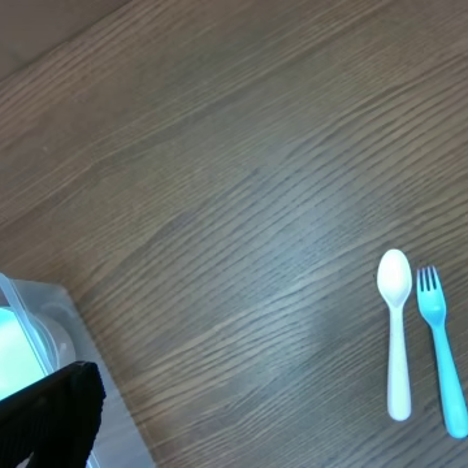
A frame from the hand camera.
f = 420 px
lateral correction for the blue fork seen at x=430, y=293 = right
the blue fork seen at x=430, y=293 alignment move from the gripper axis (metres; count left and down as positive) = (-0.128, 0.150)
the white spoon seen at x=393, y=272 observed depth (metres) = 0.405
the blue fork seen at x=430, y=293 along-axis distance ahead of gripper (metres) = 0.273
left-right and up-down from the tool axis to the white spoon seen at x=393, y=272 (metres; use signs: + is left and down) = (-0.092, 0.132)
